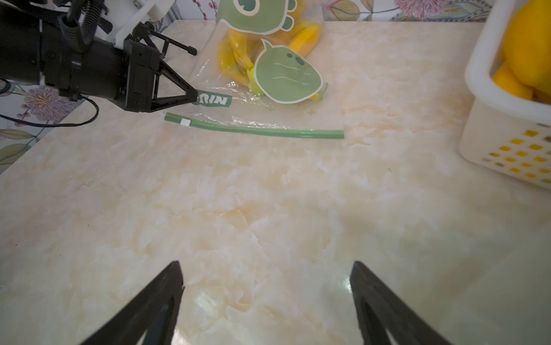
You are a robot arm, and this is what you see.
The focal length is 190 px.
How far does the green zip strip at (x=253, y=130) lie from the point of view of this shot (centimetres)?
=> 32.2 centimeters
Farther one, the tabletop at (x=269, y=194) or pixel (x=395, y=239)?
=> the tabletop at (x=269, y=194)
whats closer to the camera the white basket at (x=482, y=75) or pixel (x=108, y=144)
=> the white basket at (x=482, y=75)
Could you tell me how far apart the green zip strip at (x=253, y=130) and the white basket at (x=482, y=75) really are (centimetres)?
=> 25.9 centimeters
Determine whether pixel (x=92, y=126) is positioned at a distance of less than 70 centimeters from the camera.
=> yes
